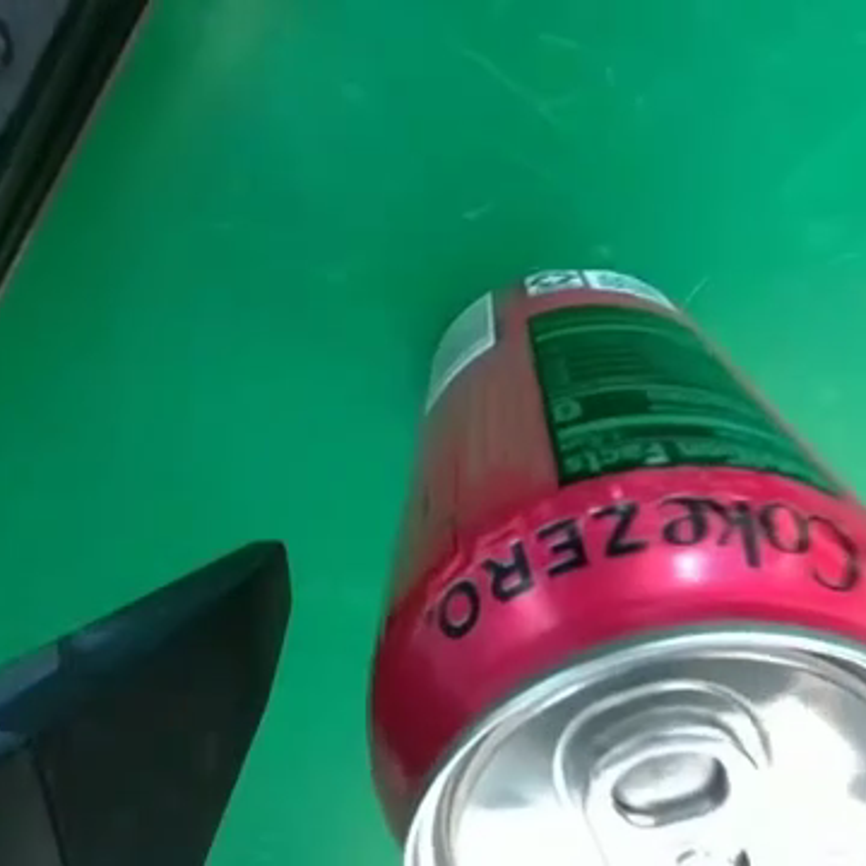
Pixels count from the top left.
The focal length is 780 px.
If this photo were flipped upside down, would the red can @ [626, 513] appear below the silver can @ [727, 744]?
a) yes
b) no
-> a)
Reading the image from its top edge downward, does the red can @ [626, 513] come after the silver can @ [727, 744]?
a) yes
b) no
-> b)
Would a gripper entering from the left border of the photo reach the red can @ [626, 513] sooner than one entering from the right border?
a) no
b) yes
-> a)
